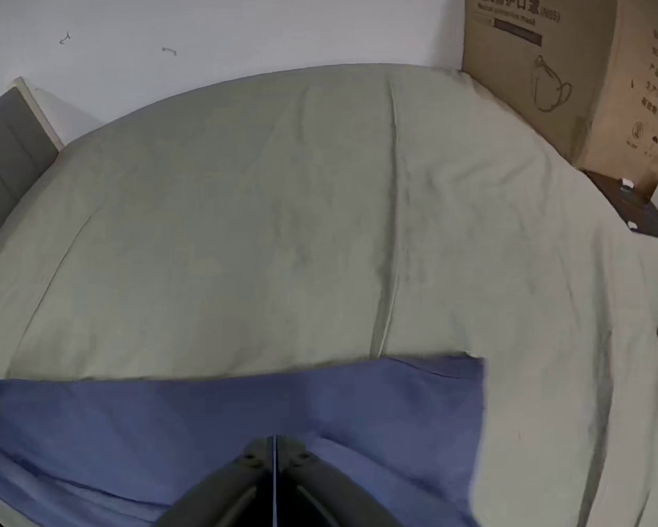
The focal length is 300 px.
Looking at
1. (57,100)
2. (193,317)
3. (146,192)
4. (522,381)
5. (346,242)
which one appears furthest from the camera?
(57,100)

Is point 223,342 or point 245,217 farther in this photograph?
point 245,217

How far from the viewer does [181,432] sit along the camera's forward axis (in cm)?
19.0

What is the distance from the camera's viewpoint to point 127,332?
256 millimetres

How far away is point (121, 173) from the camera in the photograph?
49.3cm

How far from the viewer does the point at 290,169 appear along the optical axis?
41.6 cm

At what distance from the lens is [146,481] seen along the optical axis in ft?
0.523

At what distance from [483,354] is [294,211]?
0.256 metres

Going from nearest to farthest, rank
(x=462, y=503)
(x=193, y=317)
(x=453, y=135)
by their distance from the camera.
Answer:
(x=462, y=503)
(x=193, y=317)
(x=453, y=135)

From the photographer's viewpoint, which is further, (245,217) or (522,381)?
(245,217)

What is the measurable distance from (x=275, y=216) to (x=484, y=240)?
0.803ft

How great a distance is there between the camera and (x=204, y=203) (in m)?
0.382

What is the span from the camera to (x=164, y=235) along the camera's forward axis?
347 millimetres

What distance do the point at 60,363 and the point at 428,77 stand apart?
1.011 m

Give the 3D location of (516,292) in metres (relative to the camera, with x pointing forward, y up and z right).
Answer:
(0.273, -0.021, 0.195)

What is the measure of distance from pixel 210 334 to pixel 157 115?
0.774 m

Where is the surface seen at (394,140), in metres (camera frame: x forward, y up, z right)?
(0.463, 0.201, 0.112)

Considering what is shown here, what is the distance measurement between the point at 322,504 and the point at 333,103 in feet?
2.157

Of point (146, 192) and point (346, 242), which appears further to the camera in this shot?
point (146, 192)

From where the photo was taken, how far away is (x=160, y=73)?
0.765 metres

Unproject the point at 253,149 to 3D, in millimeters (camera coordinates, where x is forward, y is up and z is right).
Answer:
(469, 195, -119)

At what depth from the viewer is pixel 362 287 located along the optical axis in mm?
282

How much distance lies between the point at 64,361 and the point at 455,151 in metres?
0.620
